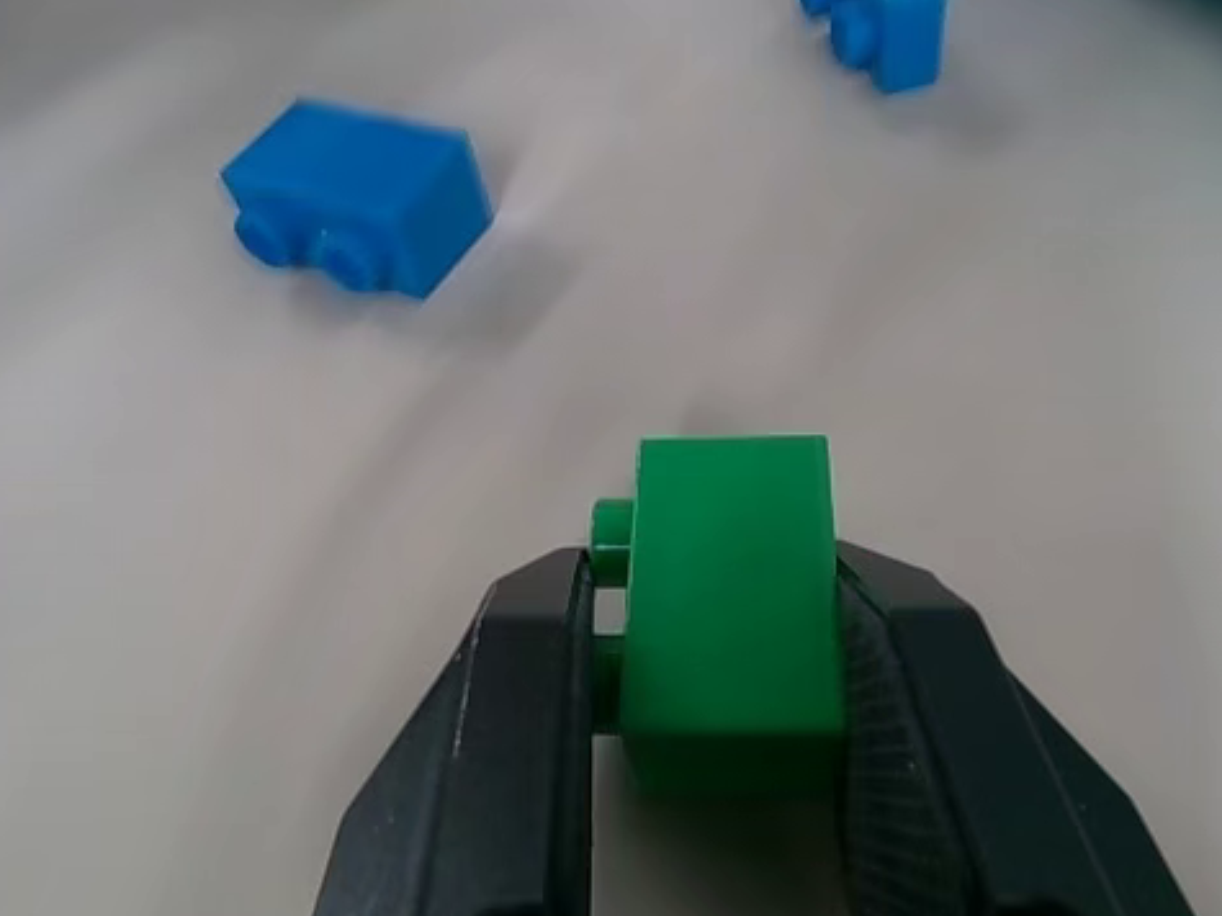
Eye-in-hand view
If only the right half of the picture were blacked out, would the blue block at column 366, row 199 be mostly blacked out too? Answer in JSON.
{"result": "no"}
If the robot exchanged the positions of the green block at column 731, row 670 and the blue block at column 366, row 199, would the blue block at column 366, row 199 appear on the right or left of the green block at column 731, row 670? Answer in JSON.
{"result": "right"}
